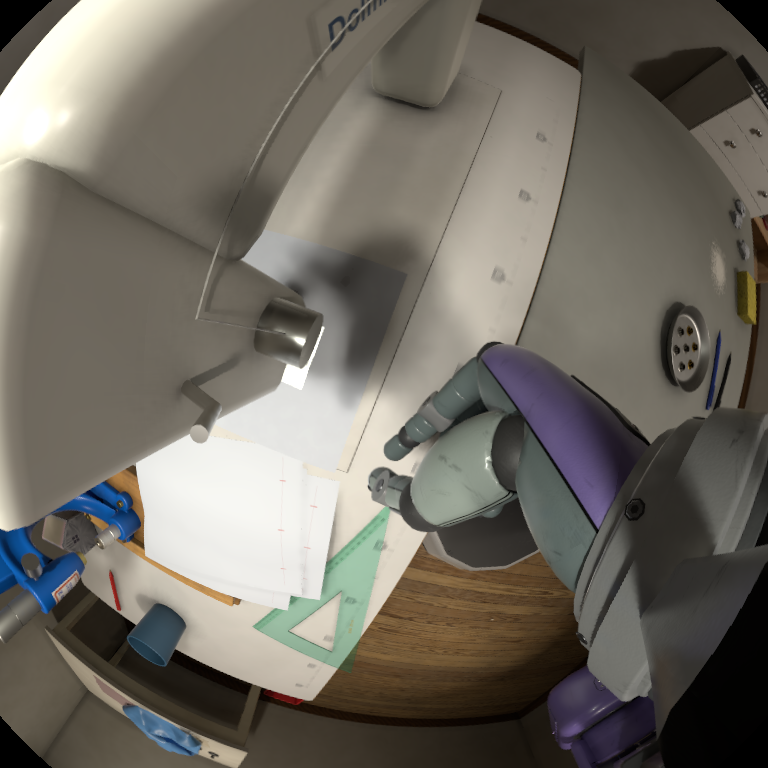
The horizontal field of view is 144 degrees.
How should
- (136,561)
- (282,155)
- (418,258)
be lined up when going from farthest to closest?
(136,561)
(418,258)
(282,155)

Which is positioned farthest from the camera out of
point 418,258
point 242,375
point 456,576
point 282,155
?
point 456,576

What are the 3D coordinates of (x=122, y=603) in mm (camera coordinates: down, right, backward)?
(419, -499, -319)

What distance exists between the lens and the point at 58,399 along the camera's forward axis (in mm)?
28

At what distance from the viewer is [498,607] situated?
3.971 ft

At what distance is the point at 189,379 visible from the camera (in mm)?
72

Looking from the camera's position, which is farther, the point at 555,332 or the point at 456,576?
the point at 456,576

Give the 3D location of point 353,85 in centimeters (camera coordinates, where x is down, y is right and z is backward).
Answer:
(-33.9, -3.5, -22.8)

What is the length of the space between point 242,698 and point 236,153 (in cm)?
277.9

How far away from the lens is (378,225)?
25.5cm

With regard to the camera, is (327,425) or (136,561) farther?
(136,561)

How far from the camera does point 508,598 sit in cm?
120.3

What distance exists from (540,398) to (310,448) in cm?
24.0

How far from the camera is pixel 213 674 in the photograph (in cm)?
127.1

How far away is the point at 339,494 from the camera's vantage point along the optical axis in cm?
28.8

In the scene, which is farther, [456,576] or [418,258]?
[456,576]

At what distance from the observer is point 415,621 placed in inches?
47.42

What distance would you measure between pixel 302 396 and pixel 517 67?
507mm

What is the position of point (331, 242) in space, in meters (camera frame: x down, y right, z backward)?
(-0.129, -0.048, -0.256)

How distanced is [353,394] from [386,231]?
15.3 cm

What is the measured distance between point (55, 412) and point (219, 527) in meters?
0.31

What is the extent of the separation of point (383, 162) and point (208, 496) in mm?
382

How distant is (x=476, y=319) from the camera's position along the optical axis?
10.57 inches
